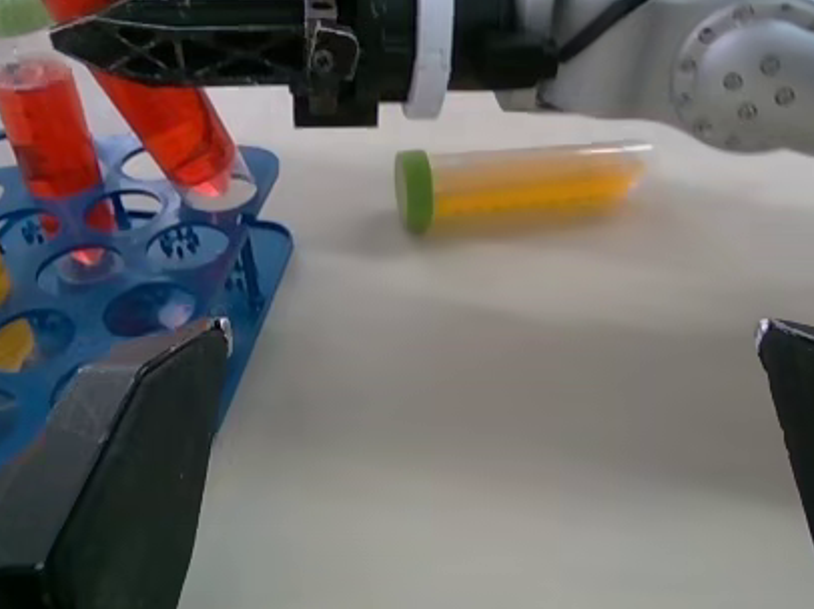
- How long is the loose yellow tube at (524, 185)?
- about 4.4 inches
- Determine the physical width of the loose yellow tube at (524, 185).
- about 1.4 inches
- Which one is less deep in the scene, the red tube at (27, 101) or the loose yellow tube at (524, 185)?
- the red tube
